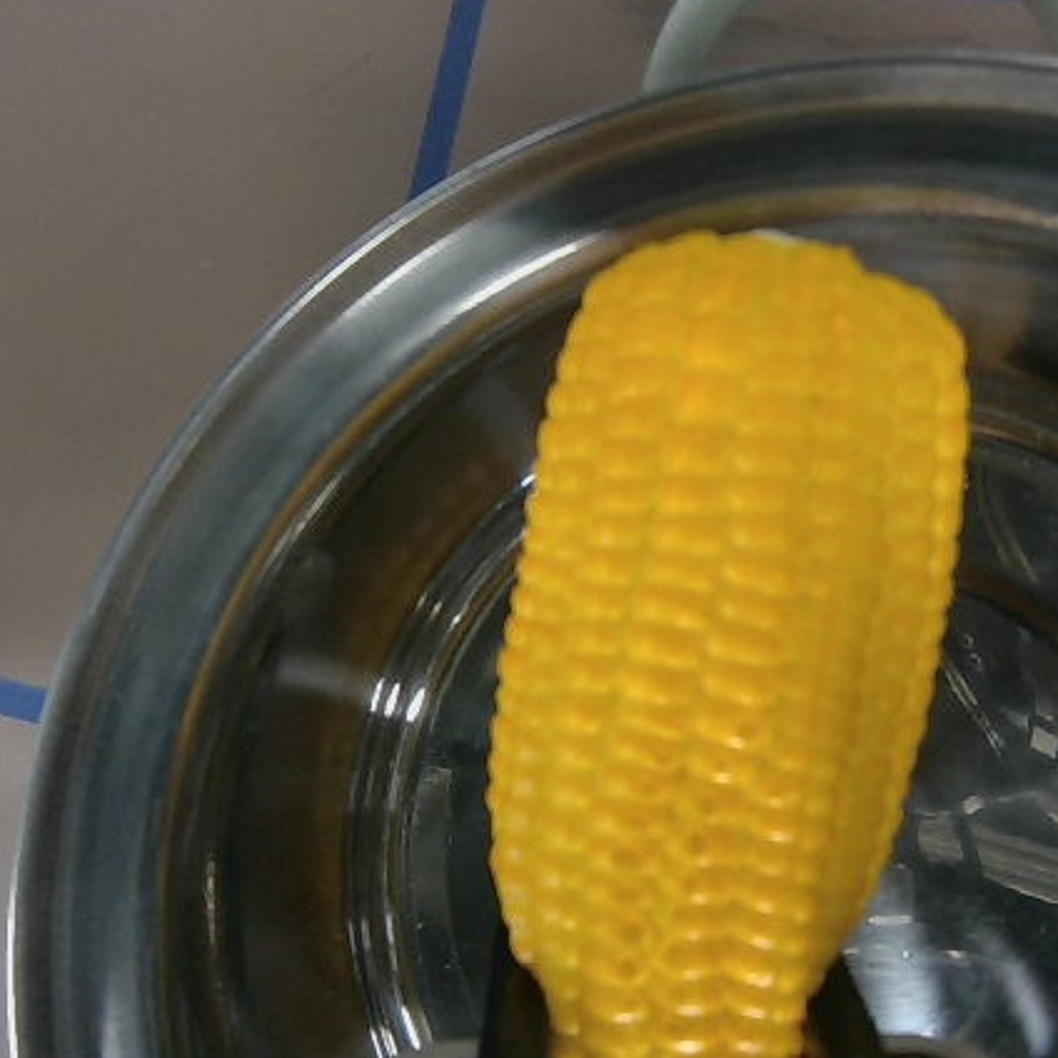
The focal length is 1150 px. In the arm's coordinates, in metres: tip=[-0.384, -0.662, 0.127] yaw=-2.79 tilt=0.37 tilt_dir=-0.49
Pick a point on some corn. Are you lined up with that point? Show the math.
Corn: pixel (719, 660)
Spot straight below the gripper: (657, 989)
Offset right in the image ≈ 0.015 m
Offset up in the image ≈ 0.043 m
Image right, in the arm's axes = (cos(yaw), sin(yaw)) = (cos(-2.79), sin(-2.79)) = (-0.939, -0.344)
Image up, in the arm's axes = (-sin(yaw), cos(yaw)) = (0.344, -0.939)
Move = offset right × image right + offset up × image up = 0.015 × (-0.939, -0.344) + 0.043 × (0.344, -0.939) = (0.001, -0.046) m
Goal = tip + move = (-0.384, -0.662) + (0.001, -0.046) = (-0.383, -0.708) m
Distance to move = √(0.001² + (-0.046)²) = 0.046 m
Lined up (within 0.02 m)? 0.046 ≥ 0.02, so no
